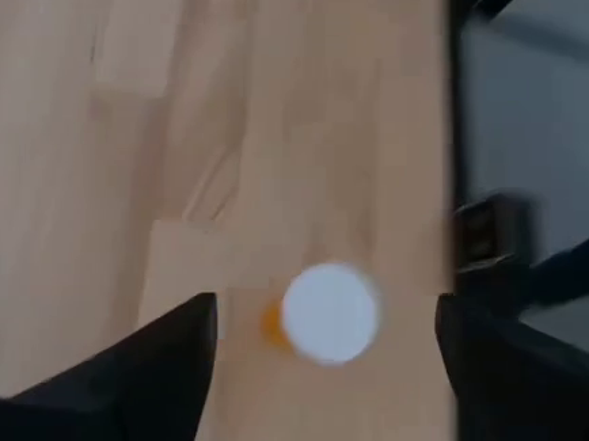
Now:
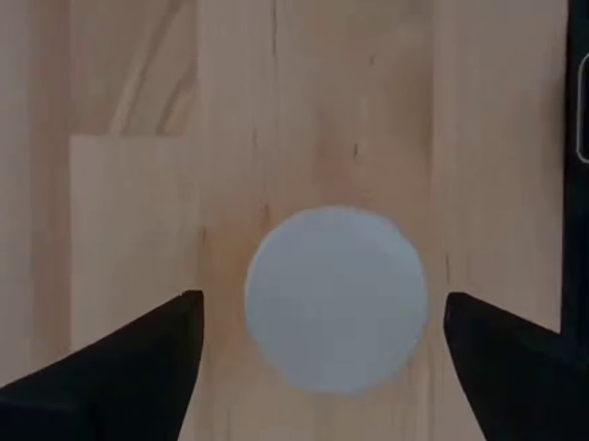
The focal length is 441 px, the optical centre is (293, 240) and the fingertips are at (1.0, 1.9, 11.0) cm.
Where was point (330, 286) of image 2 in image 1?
[330, 312]
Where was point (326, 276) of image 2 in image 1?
[328, 306]
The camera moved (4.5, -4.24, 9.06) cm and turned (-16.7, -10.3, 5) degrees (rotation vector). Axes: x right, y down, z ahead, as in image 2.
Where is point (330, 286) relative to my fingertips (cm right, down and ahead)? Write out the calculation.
Match in image 1: (330, 312)
Lens distortion: small
Without the rotation = (330, 312) rotated by (16.7, 10.3, -5) degrees = (413, 175)
Shift in y = 175 − 286 = -111 px
Pixels from centre = 175 − 240 = -65 px
Depth = (focal length × move down − pixels from centre × move ahead) ÷ shift = (441 × (-4.24) − (-65) × 9.06) ÷ (-111) = (-1869.84 − (-588.9)) ÷ (-111) = -1280.94 ÷ (-111) = 11.5 cm
Right of the camera = (x − centre x) × depth ÷ focal length = (330 − 293) × 11.5 ÷ 441 = 1.0 cm
Down from the camera = (y − centre y) × depth ÷ focal length = (286 − 240) × 11.5 ÷ 441 = 1.2 cm
From the fingertips = (right, down, depth) − fingertips = (1.0, 1.2, 11.5) − (1.0, 1.9, 11.0) = (0.0, -0.7, 0.5) cm
Would closing now pinch that exact spot? maybe
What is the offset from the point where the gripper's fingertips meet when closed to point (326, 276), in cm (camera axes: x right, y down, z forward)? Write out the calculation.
Match in image 1: (328, 306)
Lens distortion: small
Without the rotation = (328, 306) rotated by (16.7, 10.3, -5) degrees = (410, 169)
Shift in y = 169 − 276 = -107 px
Pixels from centre = 169 − 240 = -71 px
Depth = (focal length × move down − pixels from centre × move ahead) ÷ shift = (441 × (-4.24) − (-71) × 9.06) ÷ (-107) = (-1869.84 − (-643.26)) ÷ (-107) = -1226.58 ÷ (-107) = 11.5 cm
Right of the camera = (x − centre x) × depth ÷ focal length = (326 − 293) × 11.5 ÷ 441 = 0.9 cm
Down from the camera = (y − centre y) × depth ÷ focal length = (276 − 240) × 11.5 ÷ 441 = 0.9 cm
From the fingertips = (right, down, depth) − fingertips = (0.9, 0.9, 11.5) − (1.0, 1.9, 11.0) = (-0.1, -1.0, 0.5) cm
Would closing now pinch that exact spot? maybe
